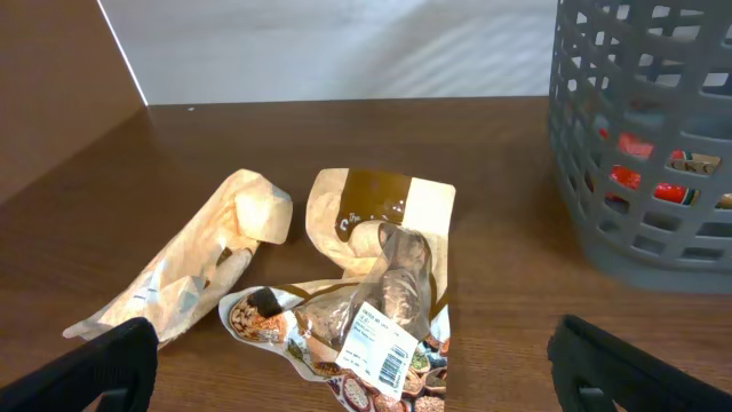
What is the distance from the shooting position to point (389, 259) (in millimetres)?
273

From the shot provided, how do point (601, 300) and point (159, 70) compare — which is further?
point (159, 70)

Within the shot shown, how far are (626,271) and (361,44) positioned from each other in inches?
18.16

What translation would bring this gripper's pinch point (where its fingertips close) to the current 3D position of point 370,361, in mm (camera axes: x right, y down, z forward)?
(3, 56, 121)

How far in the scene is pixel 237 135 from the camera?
1.812 feet

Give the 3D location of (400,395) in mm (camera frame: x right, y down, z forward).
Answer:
(20, 109, 215)

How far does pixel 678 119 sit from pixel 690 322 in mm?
151

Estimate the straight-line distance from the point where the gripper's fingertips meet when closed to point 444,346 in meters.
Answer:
0.171

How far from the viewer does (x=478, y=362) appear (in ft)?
0.808

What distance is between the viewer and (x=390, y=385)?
0.216 meters

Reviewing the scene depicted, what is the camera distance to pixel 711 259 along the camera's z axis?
0.244 metres

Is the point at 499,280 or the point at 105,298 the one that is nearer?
the point at 499,280

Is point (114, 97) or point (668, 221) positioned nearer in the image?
point (668, 221)

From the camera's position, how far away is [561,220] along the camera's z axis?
1.137 feet

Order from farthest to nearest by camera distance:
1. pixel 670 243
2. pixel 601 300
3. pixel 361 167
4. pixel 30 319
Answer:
1. pixel 361 167
2. pixel 30 319
3. pixel 601 300
4. pixel 670 243

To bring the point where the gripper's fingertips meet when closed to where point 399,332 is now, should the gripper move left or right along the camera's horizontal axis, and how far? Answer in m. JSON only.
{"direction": "right", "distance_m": 0.021}

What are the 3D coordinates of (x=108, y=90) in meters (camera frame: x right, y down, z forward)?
(-0.431, -0.193, 0.612)

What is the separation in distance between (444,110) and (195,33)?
419 mm

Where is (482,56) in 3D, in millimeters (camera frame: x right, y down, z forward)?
(171, -224, 551)

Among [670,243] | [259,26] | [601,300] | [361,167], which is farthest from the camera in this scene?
[259,26]

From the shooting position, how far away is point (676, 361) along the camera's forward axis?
0.234 metres

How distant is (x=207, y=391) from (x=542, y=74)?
0.578 meters

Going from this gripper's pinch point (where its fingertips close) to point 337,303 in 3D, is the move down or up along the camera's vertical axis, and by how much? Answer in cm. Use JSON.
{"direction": "down", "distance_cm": 2.5}

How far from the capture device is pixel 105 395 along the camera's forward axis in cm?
7.0

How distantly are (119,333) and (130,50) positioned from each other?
72.2cm

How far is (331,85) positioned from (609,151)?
18.11 inches

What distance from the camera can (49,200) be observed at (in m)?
0.458
